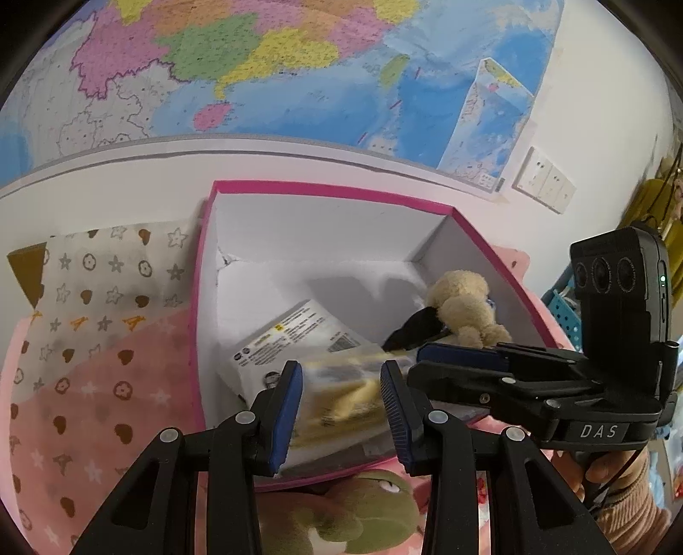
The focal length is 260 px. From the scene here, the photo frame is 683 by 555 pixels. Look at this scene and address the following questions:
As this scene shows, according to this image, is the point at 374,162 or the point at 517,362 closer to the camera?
the point at 517,362

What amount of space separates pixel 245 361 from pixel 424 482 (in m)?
0.18

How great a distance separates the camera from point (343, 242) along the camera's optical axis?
12.37 inches

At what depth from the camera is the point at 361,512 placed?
11.7 centimetres

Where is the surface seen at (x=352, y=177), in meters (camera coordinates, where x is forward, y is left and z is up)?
(0.283, -0.011, 0.142)

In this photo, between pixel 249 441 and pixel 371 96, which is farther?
pixel 371 96

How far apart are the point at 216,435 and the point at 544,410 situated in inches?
4.67

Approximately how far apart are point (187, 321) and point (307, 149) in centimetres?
21.5

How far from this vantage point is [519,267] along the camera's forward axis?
0.48 m

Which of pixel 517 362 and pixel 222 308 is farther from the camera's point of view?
pixel 222 308

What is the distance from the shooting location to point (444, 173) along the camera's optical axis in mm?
308

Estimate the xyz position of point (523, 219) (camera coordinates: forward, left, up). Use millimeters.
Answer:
(423, -365, 162)

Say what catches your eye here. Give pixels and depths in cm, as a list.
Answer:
- pink-rimmed box (333, 190): 25.3 cm

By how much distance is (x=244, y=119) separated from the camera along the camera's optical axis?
0.645ft

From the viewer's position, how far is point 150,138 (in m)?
0.17

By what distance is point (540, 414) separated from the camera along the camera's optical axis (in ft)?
0.25

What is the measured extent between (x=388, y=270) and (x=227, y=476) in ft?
1.07

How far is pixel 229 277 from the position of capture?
267 mm
